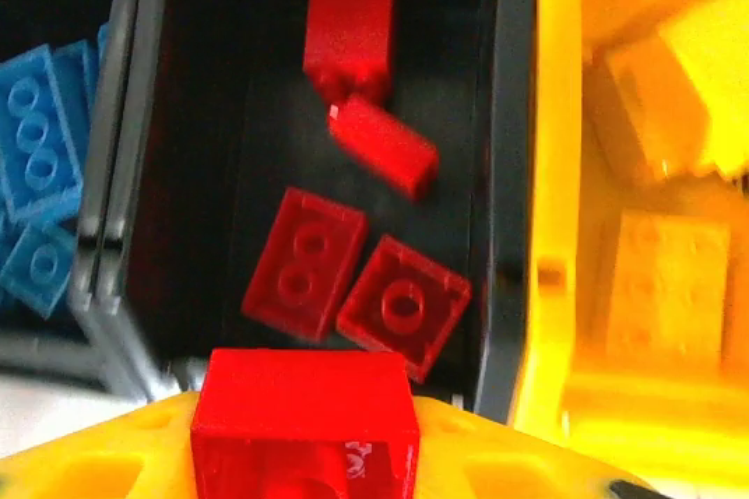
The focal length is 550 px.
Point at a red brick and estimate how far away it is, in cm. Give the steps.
Pixel: (305, 434)
Edge pixels: (192, 447), (418, 447)
Span in the image = 418 - 192 = 226 px
Physical span ~ 3.0 cm
Depth = focal length * physical span / span in the image = 550 * 3.0 / 226 = 7.3 cm
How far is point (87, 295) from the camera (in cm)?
16.5
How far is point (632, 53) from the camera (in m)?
0.17
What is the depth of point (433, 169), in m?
0.20
